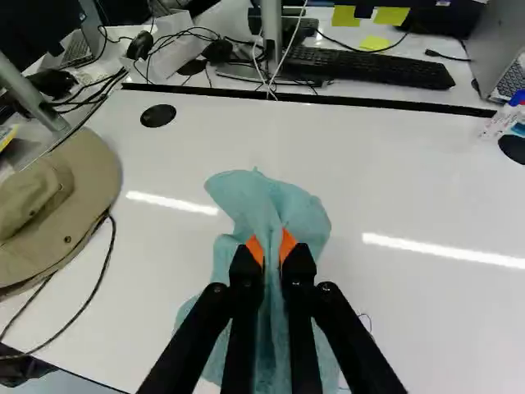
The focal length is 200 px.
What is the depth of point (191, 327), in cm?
10.0
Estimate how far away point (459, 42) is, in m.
0.61
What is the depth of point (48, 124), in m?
0.52
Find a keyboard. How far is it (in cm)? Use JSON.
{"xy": [373, 68], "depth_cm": 49.4}
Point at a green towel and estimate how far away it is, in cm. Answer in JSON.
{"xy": [270, 198], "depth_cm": 16.4}
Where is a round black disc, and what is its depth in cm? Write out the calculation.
Location: (157, 114)
Edge pixels: (141, 116), (175, 116)
Size in pixels = 175 − 141 = 34 px
Physical size ≈ 8.9 cm
Distance = focal length × physical size ÷ size in pixels = 200 × 8.9 ÷ 34 = 52.4 cm
